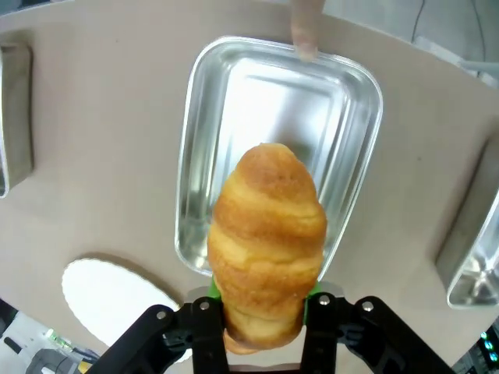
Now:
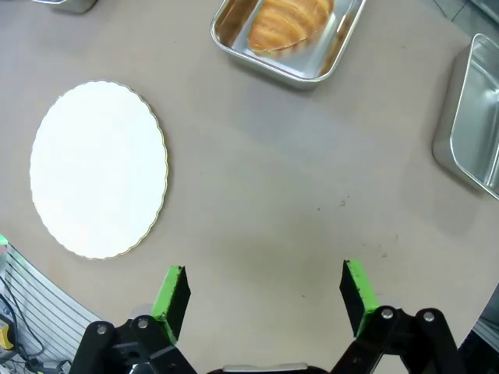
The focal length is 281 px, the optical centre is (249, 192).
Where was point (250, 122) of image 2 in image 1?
hidden
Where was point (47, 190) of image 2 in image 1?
[99, 326]
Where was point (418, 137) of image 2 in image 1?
[423, 254]
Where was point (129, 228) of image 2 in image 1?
hidden
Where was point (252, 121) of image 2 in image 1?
hidden
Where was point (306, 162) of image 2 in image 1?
hidden
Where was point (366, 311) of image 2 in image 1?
on the gripper
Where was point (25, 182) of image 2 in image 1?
[74, 315]
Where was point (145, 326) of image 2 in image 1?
on the gripper
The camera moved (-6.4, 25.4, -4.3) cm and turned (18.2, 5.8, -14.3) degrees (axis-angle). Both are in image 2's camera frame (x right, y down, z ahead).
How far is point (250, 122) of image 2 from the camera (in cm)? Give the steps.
Same point in image 1: hidden, so can't triangulate
Depth ~ 29.9 cm
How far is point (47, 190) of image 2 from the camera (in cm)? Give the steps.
Same point in image 1: (99, 326)
Lens distortion: too large to triangulate
Depth ~ 31.7 cm
